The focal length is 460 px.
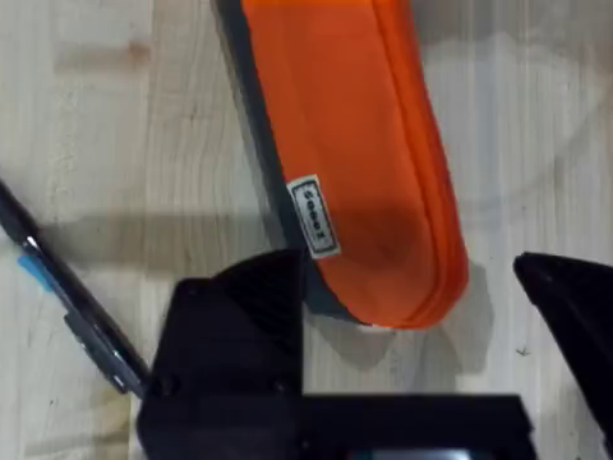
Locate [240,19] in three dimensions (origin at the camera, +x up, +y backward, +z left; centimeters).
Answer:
(11.7, -26.1, 3.7)

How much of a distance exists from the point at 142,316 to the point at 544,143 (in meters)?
0.263

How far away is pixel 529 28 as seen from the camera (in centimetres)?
30.6

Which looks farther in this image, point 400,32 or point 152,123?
point 152,123

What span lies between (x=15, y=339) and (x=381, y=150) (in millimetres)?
191

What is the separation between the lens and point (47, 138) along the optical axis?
234 millimetres

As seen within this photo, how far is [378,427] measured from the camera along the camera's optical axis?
0.091 metres

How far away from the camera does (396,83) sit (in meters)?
0.169

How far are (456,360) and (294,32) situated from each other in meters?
0.198

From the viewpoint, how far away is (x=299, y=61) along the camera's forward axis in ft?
0.644

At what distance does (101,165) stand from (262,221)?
8.7 centimetres

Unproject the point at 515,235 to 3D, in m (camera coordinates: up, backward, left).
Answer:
(-0.004, -0.287, -0.129)

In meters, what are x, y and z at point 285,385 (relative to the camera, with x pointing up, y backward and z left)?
(-0.035, -0.105, 0.005)

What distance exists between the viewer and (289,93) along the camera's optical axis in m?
0.206

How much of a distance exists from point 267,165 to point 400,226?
0.335ft

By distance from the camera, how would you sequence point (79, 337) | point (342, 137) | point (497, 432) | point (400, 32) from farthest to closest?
point (79, 337), point (342, 137), point (400, 32), point (497, 432)

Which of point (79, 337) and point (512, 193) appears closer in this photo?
point (79, 337)

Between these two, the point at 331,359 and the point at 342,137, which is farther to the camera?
the point at 331,359

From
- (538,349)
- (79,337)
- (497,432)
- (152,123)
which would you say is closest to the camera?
(497,432)

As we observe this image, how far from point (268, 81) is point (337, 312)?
0.121 m

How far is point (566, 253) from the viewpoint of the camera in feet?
0.961

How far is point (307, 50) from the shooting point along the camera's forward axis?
191 mm

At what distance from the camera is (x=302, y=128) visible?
20.6 centimetres
